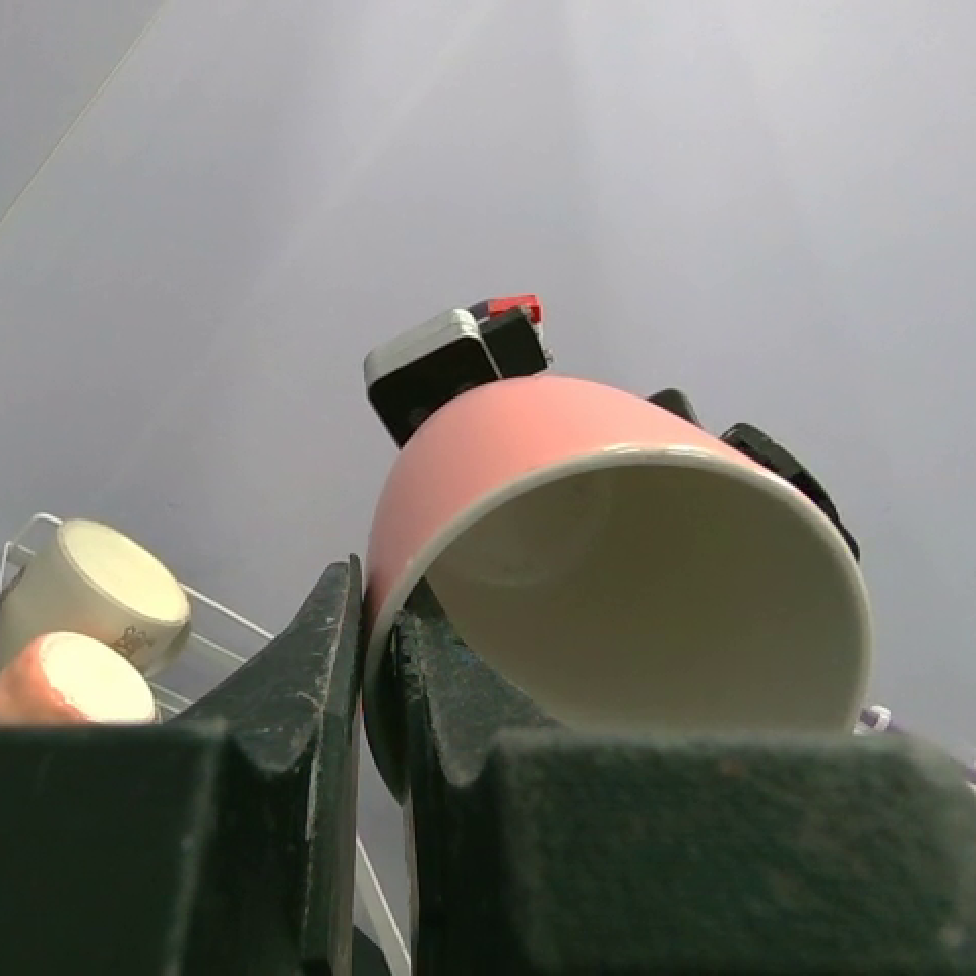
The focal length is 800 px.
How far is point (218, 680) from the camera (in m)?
0.67
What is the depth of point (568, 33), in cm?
62.8
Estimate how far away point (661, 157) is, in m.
0.61
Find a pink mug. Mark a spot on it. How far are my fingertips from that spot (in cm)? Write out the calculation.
Where the fingertips would meet: pixel (380, 594), depth ≈ 14.9 cm
Pink mug: pixel (629, 568), depth ≈ 17.5 cm
Ahead = object depth - fingertip depth = 17.5 - 14.9 = 2.6 cm
Right of the fingertips ≈ 5.4 cm
Down from the fingertips ≈ -0.2 cm
Total distance = sqrt(ahead^2 + right^2 + down^2) = sqrt(2.6^2 + 5.4^2 + (-0.2)^2) = 6.0 cm
